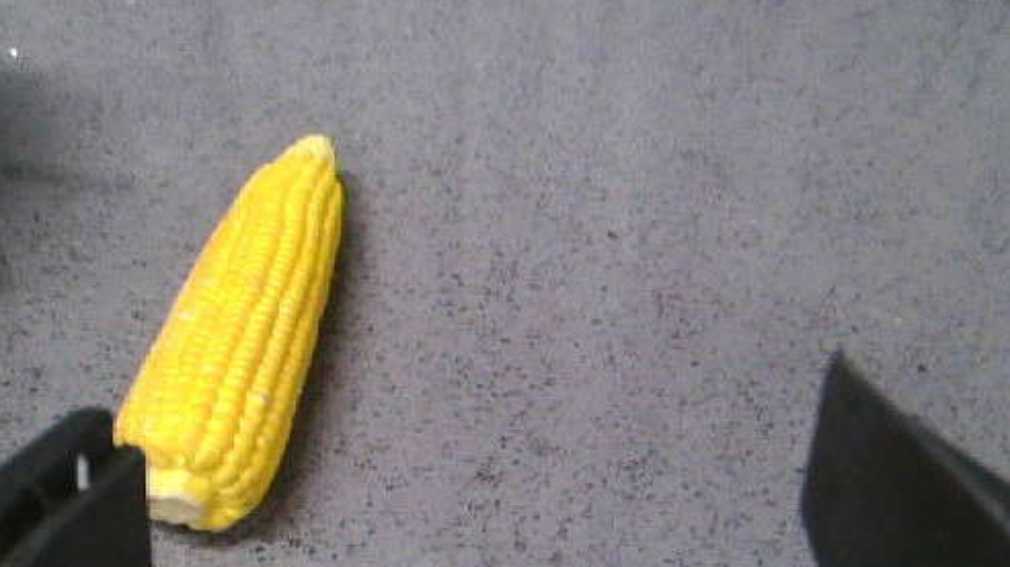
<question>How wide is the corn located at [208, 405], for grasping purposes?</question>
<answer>Around 4.8 cm</answer>
